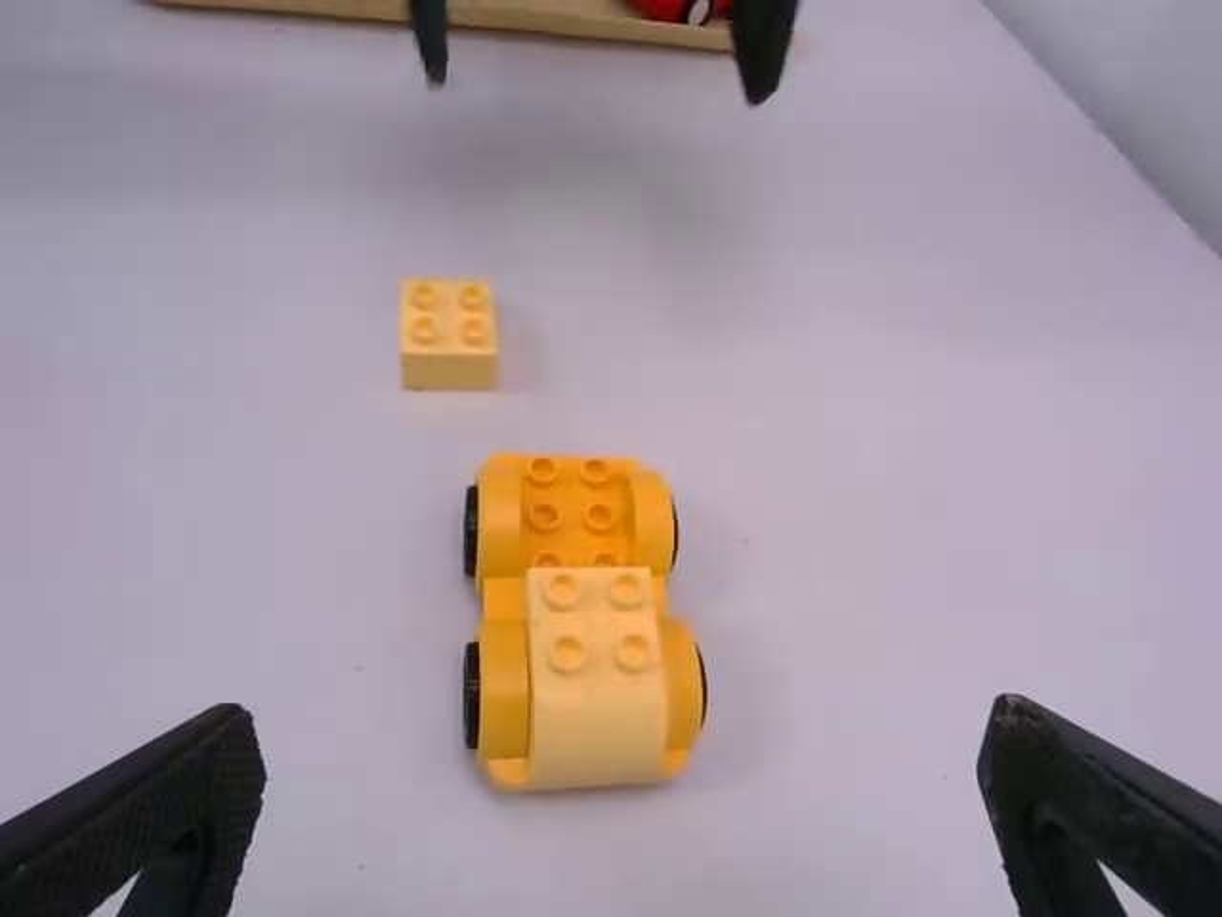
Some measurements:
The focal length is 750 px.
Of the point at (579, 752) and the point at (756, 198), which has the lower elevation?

the point at (756, 198)

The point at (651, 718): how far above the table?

3.5 cm

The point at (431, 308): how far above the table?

2.0 cm

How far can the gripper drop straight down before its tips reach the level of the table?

11.2 cm

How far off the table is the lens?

20.8 cm

